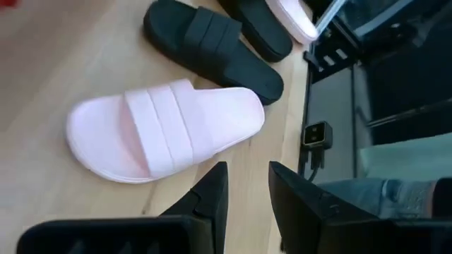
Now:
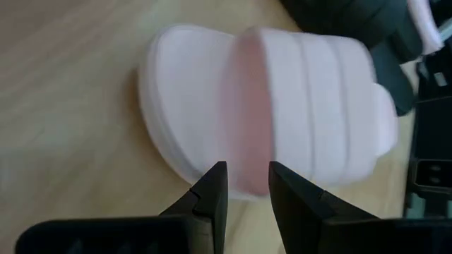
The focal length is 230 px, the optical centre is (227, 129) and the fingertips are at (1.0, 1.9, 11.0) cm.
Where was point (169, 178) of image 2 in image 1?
[106, 185]
